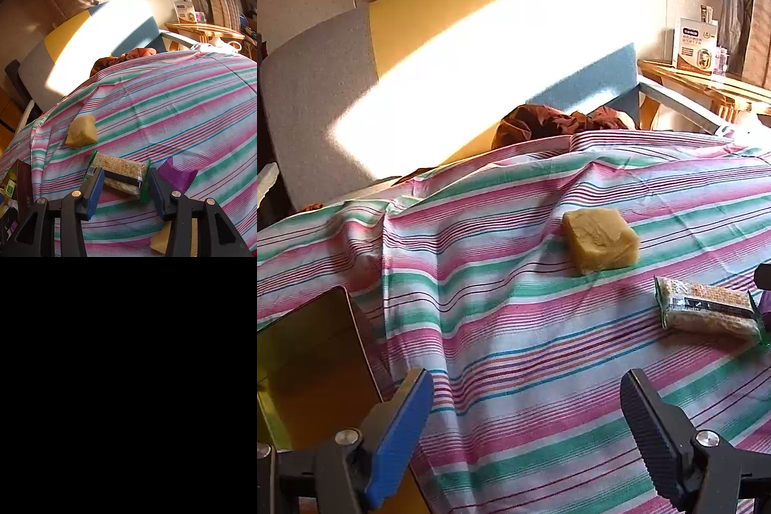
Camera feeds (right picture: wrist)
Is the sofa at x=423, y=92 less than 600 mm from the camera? Nope
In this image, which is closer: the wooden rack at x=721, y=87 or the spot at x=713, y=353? The spot at x=713, y=353
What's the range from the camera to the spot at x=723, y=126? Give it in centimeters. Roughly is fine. 60 cm
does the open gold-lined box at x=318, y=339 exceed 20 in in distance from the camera Nope
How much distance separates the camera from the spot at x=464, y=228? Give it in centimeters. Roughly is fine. 35 cm
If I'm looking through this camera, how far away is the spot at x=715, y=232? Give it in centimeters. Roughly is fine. 33 cm
